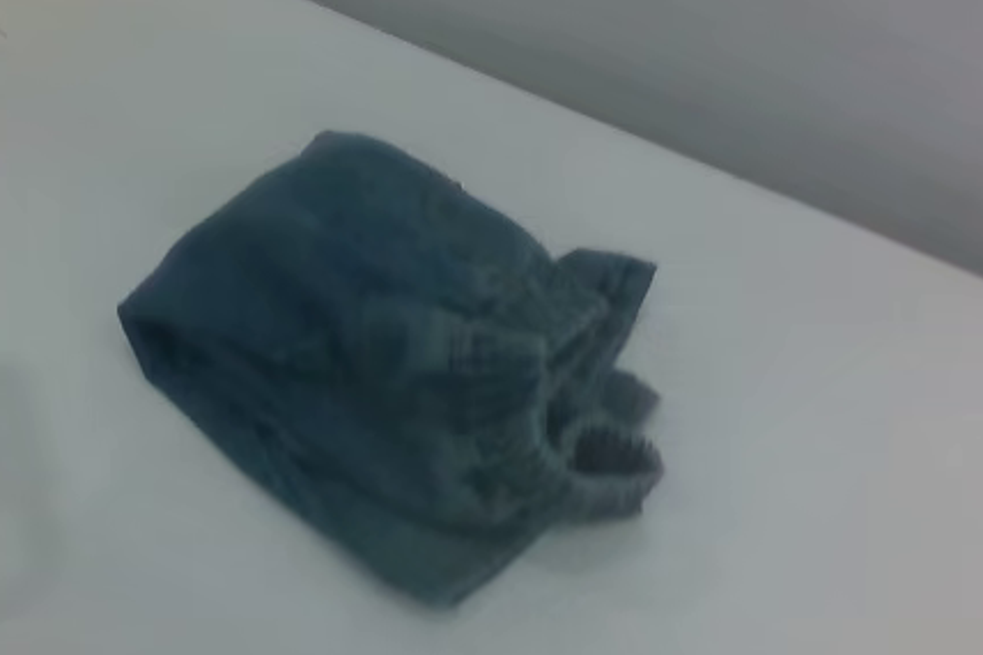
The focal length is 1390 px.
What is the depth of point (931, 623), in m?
0.66
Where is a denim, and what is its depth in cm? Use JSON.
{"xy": [370, 336], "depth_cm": 67.3}
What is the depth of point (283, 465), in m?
0.70
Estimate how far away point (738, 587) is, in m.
0.67
